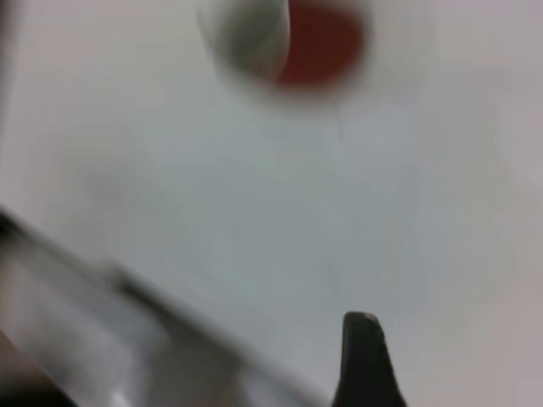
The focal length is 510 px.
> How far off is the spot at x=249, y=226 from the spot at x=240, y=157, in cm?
Looks like 6 cm.
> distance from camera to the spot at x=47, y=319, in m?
Looks like 0.70 m.
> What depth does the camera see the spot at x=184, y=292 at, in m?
The spot at x=184, y=292 sits about 0.52 m away.
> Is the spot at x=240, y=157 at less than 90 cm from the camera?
yes
